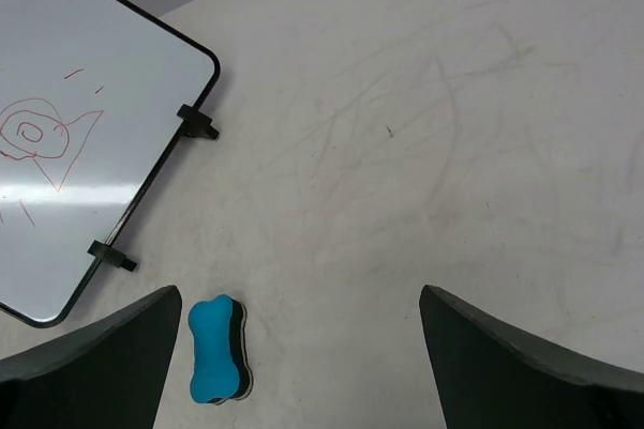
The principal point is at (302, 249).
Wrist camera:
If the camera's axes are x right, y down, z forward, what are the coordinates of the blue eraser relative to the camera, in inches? (-2.1, 3.4, 11.0)
